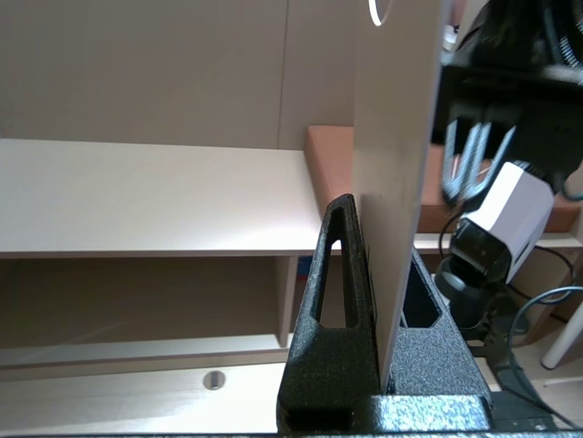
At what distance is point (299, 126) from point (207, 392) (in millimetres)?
806

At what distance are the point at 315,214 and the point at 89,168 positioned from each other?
1.936ft

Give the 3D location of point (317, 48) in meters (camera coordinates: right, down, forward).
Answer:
(0.073, -0.478, 1.115)

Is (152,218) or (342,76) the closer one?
(152,218)

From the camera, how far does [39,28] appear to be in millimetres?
956

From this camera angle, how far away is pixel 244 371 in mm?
1098

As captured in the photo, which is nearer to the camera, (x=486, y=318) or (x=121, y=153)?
(x=486, y=318)

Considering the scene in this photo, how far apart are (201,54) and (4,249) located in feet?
2.100

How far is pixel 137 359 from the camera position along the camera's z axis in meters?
1.040

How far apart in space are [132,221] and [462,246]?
0.714 meters

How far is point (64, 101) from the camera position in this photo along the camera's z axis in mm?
1059

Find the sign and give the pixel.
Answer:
[395,182]

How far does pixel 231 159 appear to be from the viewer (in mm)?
1187

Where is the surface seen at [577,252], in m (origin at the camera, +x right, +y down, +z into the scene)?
(0.794, 0.094, 1.038)

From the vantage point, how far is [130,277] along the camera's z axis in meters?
1.240

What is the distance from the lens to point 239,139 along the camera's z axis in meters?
1.236

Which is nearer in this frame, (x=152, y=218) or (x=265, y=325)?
(x=152, y=218)

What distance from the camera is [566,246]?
3.355 ft
